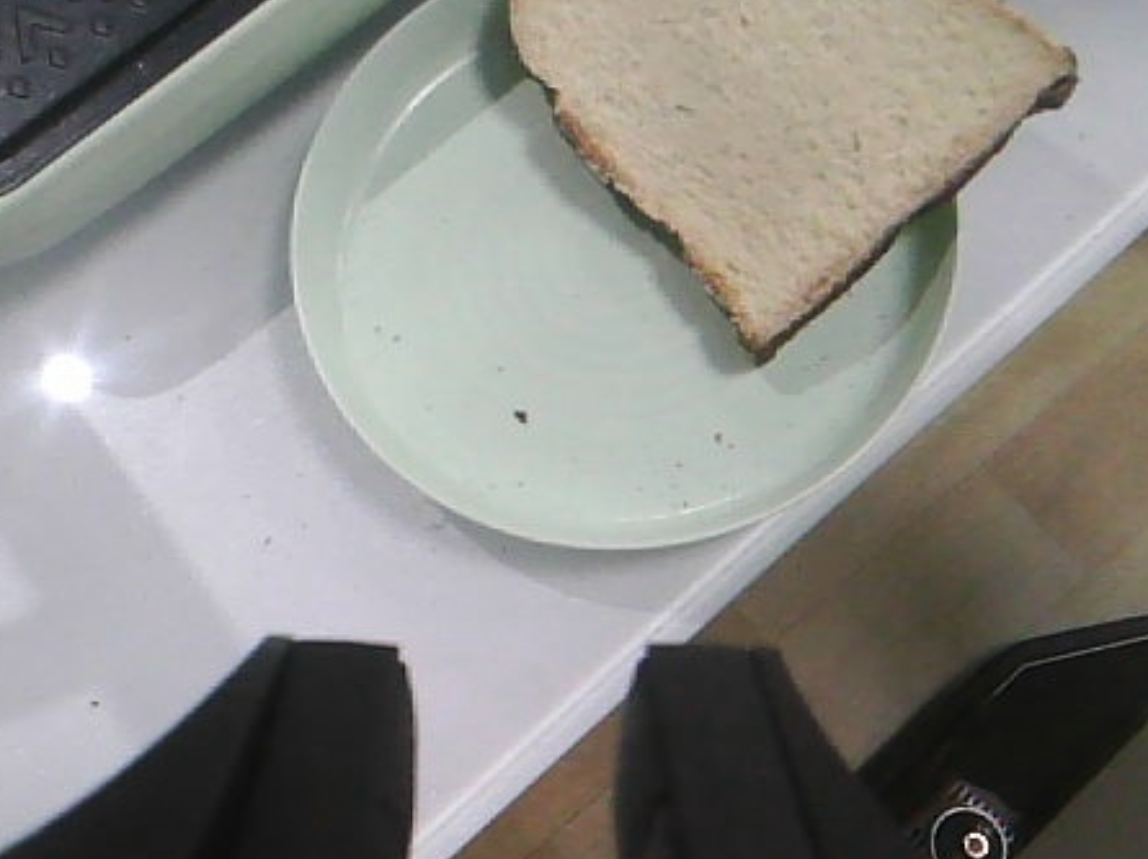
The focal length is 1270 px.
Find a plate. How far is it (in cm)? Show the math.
Location: (509, 336)
Edge pixels: (312, 147), (863, 447)
Span in pixels = √((863 − 312)² + (447 − 147)²) = 627 px
True span ≈ 17.7 cm
Depth = focal length × true span ÷ span in pixels = 1270 × 17.7 ÷ 627 = 35.9 cm
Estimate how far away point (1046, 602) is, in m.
1.027
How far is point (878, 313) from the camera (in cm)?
35.7
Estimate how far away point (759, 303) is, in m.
0.350
